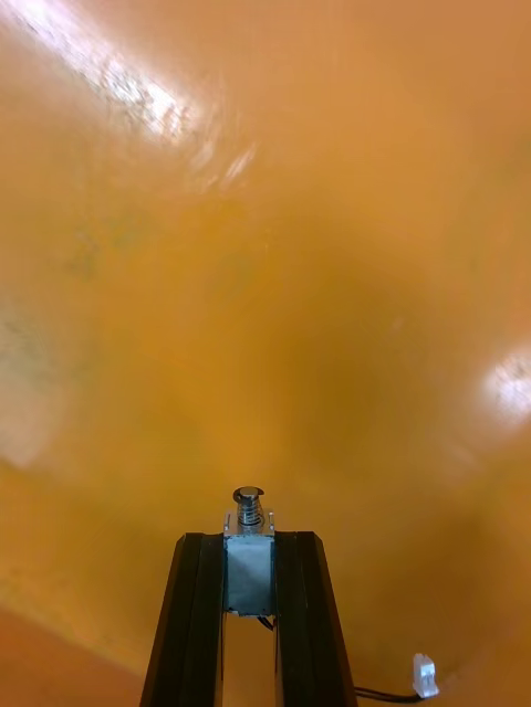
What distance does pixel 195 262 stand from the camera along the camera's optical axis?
0.11 metres

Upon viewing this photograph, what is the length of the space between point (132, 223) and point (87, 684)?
15.1cm

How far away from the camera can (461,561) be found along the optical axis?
0.14 m

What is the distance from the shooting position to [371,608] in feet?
0.48

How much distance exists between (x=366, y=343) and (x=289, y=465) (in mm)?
43

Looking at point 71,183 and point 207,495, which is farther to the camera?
point 207,495

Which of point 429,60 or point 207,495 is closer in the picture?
point 429,60

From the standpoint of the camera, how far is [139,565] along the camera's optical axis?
140mm

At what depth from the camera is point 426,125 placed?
10.2cm

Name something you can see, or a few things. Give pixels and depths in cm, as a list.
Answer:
- white plug (423, 671): 15.6 cm

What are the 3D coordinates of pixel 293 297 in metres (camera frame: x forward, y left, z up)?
(0.114, -0.010, 0.012)

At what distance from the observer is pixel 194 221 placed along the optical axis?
0.355 ft

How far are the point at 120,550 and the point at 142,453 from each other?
0.04 metres

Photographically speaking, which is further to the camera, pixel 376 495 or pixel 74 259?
pixel 376 495

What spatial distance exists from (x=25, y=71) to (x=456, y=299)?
0.12 metres

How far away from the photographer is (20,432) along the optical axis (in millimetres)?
125

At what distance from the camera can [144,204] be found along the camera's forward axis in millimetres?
107

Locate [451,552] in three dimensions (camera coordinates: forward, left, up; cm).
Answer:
(14.0, -6.4, -6.8)
